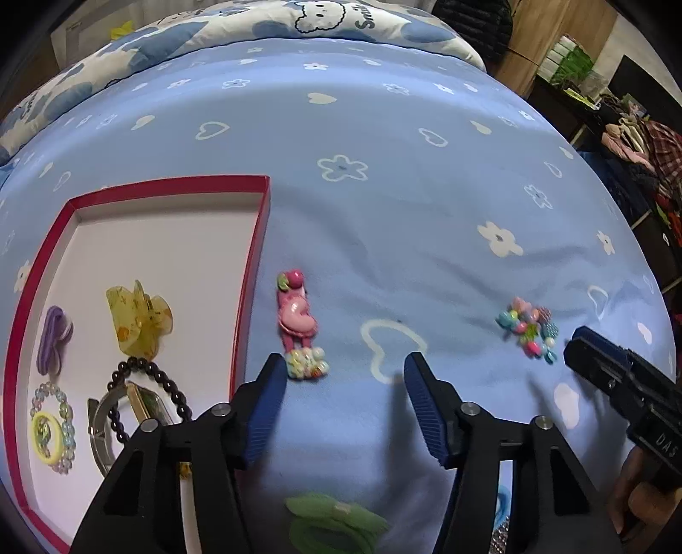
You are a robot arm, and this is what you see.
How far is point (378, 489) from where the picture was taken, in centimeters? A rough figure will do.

About 10 cm.

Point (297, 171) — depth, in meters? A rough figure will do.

I'd say 0.18 m.

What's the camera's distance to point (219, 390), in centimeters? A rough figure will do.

Estimated at 11 cm.

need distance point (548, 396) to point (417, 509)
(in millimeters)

Close to 109 mm.

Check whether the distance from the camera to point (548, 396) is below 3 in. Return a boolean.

false

